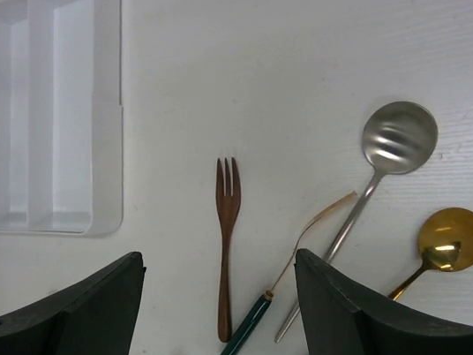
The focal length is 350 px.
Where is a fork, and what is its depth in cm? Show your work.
Location: (228, 185)
Endpoints: (228, 162), (228, 341)
Apparent size = 341 - 162 = 179 px
True size ≈ 16.0 cm
Depth = focal length * true size / apparent size = 350 * 16.0 / 179 = 31.3 cm
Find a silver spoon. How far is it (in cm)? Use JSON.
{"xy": [399, 139], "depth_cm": 24.0}
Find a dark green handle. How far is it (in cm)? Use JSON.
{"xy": [261, 305], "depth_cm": 29.2}
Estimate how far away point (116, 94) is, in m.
0.363
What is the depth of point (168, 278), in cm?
34.3
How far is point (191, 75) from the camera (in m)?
0.332
